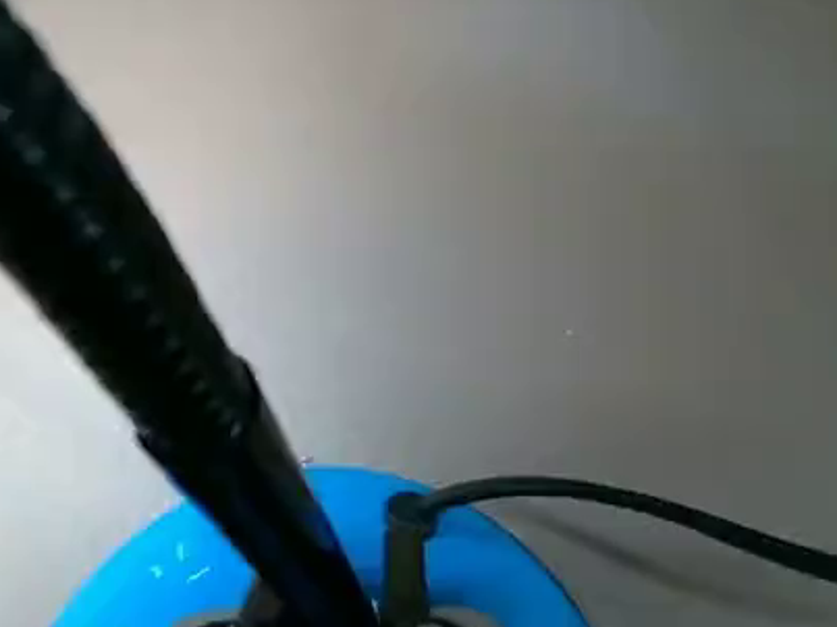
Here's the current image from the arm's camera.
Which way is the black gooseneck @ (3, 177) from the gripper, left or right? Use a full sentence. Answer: Horizontally, the black gooseneck @ (3, 177) is offset from the gripper to the left.
